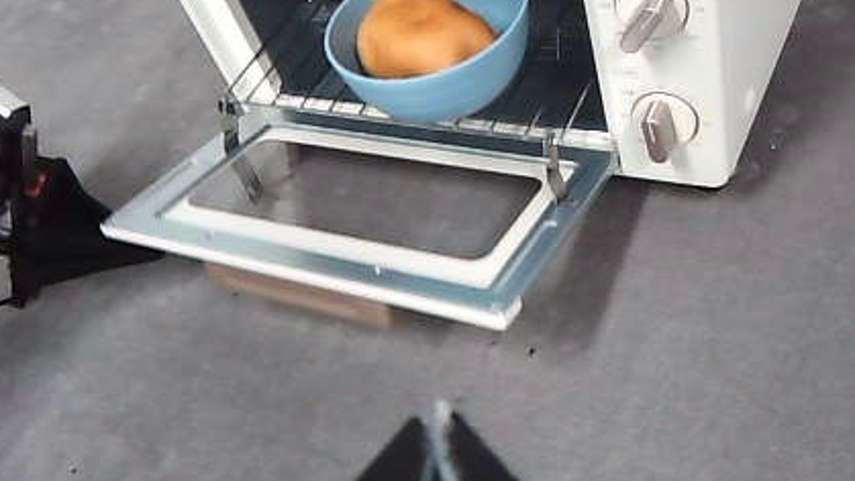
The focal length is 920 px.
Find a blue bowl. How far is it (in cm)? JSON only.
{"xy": [443, 96], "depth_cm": 50.5}
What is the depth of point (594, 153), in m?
0.56
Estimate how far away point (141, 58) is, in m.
0.85
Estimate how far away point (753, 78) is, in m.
0.54
